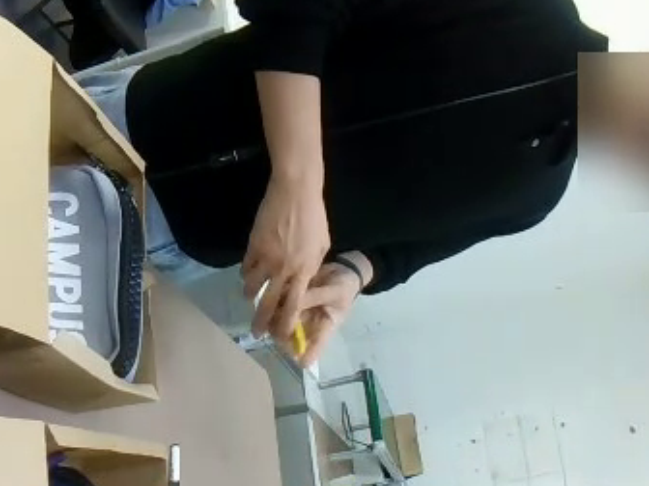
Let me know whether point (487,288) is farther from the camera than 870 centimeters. No.
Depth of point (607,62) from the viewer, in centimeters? 70.9 centimeters.
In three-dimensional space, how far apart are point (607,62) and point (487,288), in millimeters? 3432 millimeters.
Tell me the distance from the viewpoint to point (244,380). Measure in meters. 1.132 meters.
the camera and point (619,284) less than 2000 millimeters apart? No.
